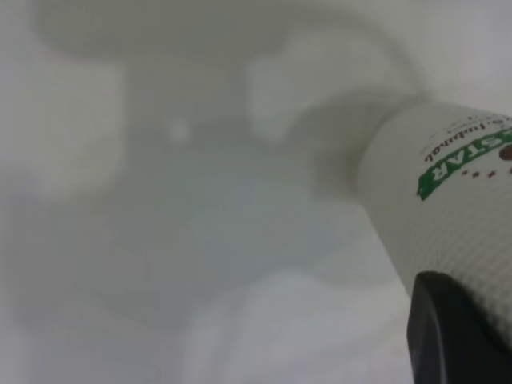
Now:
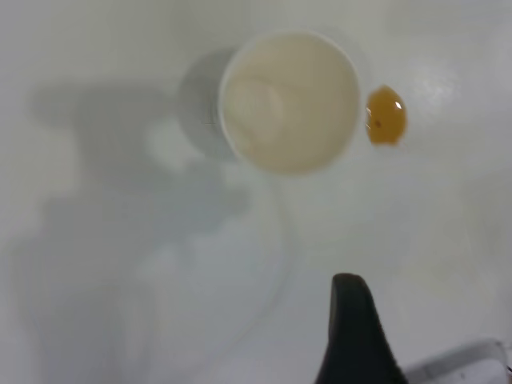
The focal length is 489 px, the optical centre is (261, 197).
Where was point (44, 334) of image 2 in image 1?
out of view
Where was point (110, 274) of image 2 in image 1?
out of view
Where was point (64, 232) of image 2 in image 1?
[45, 341]
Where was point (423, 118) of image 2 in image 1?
out of view
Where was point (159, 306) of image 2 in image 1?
out of view
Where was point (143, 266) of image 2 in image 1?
out of view
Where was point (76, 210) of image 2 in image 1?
[68, 307]
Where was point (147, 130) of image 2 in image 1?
[208, 176]
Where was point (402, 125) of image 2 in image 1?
out of view
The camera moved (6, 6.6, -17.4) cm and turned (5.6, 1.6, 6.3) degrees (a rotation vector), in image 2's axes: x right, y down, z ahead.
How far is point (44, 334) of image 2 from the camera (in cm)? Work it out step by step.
Same point in image 1: out of view, so can't triangulate
Depth by eye: about 38.8 cm
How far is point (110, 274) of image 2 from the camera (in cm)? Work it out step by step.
Same point in image 1: out of view, so can't triangulate
Depth by eye: about 39.3 cm
